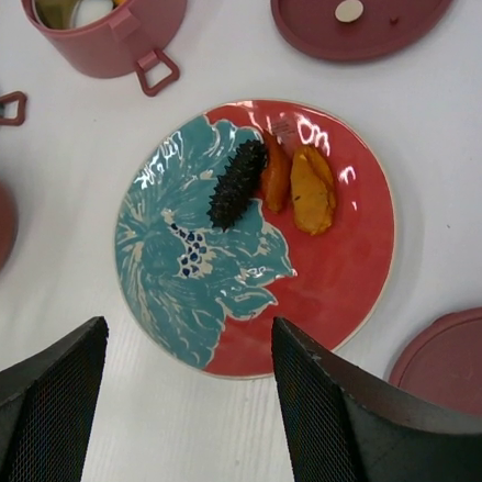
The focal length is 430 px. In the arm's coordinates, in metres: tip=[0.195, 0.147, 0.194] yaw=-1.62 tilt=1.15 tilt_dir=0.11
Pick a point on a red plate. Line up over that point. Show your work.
Red plate: at (342, 266)
Where the gripper would land: (272, 352)
Offset right in the image ≈ 0.054 m
Offset up in the image ≈ 0.057 m
Image right, in the arm's axes = (cos(yaw), sin(yaw)) = (cos(-1.62), sin(-1.62)) = (-0.049, -0.999)
Image up, in the arm's axes = (-sin(yaw), cos(yaw)) = (0.999, -0.049)
Move = offset right × image right + offset up × image up = 0.054 × (-0.049, -0.999) + 0.057 × (0.999, -0.049) = (0.054, -0.057) m
Goal = tip + move = (0.195, 0.147) + (0.054, -0.057) = (0.249, 0.090) m
Distance to move = √(0.054² + (-0.057)²) = 0.079 m
Lined up before moving (within 0.02 m)? 0.079 ≥ 0.02, so no
